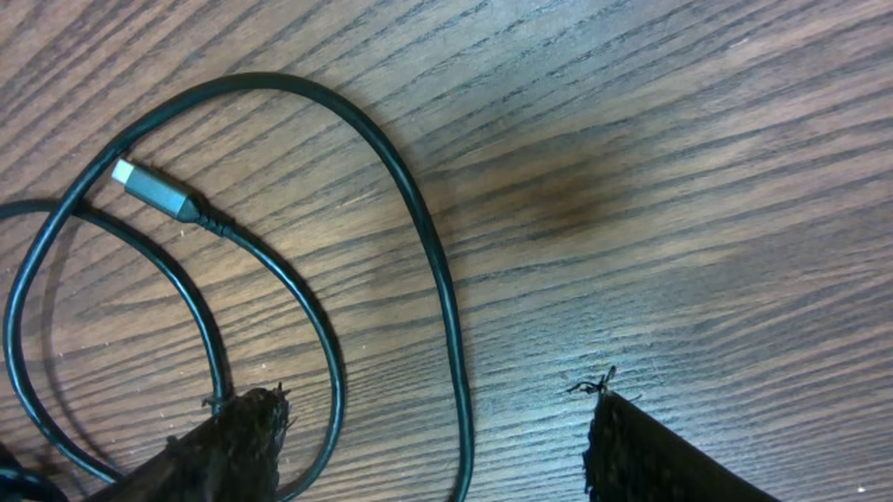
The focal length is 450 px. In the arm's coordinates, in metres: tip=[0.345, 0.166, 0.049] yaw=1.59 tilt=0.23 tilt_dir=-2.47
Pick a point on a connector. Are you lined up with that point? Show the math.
Connector: at (159, 190)
Where the gripper would land: (467, 314)
Error right in the image ~ -0.103 m
Error up in the image ~ 0.039 m
Image right, in the arm's axes = (cos(yaw), sin(yaw)) = (cos(1.59), sin(1.59)) = (-0.019, 1.000)
Image up, in the arm's axes = (-sin(yaw), cos(yaw)) = (-1.000, -0.019)
Move = error right * image right + error up * image up = -0.103 * (-0.019, 1.000) + 0.039 * (-1.000, -0.019) = (-0.037, -0.104) m
New position = tip + move = (0.345, 0.166) + (-0.037, -0.104) = (0.308, 0.062) m
Distance to move = sqrt((-0.037)**2 + (-0.104)**2) = 0.110 m
Lined up (within 0.02 m)? 0.110 >= 0.02, so no
